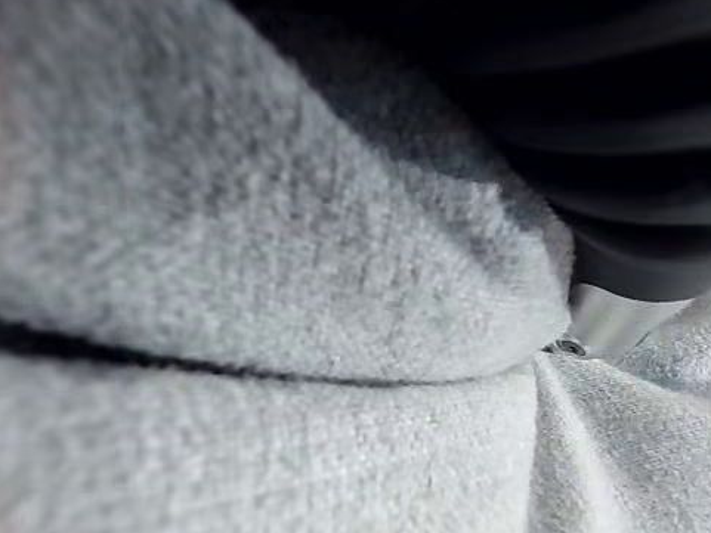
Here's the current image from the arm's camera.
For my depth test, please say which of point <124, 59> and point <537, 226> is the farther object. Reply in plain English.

For point <124, 59> versus point <537, 226>, the deeper object is point <537, 226>.

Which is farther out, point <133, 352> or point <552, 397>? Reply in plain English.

Checking point <133, 352> against point <552, 397>, the farther from the camera turns out to be point <552, 397>.

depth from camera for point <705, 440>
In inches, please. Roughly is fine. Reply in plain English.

In camera coordinates, point <705, 440> has a depth of 3 inches.

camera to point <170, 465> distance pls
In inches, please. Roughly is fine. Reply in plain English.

The distance from the camera to point <170, 465> is 2 inches.

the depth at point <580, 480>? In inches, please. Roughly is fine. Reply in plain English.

Looking through the camera, point <580, 480> is about 3 inches away.

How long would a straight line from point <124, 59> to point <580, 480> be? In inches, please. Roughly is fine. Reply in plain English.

Straight-line distance, point <124, 59> to point <580, 480>: 3 inches.

